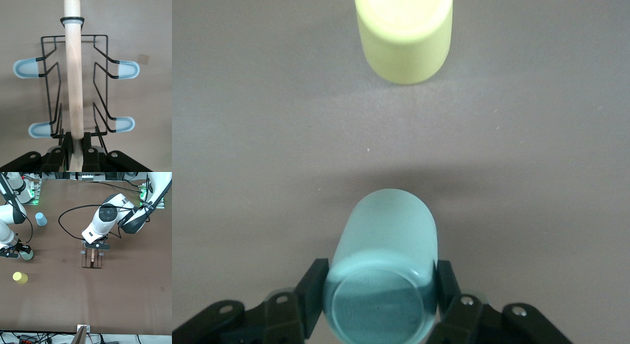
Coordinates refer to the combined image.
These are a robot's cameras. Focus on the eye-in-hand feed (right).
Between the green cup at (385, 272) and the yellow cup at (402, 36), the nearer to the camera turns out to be the green cup.
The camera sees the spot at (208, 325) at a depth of 98 mm.
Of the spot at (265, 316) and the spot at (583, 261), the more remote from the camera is the spot at (583, 261).
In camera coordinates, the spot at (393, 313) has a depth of 132 mm.
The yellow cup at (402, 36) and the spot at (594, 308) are 289 mm apart.
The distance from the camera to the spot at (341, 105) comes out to 240 mm.
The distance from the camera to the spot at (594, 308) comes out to 256 mm.
